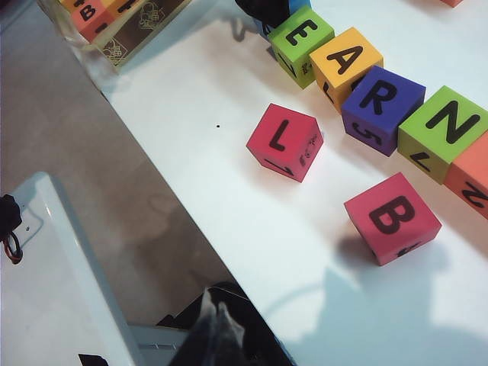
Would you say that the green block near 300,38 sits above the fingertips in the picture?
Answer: Yes.
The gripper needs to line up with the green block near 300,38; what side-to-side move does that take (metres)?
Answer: Close to 0.055 metres right.
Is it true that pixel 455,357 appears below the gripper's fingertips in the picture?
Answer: Yes.
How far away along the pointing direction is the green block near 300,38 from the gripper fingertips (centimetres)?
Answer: About 31.6 centimetres, forward only.
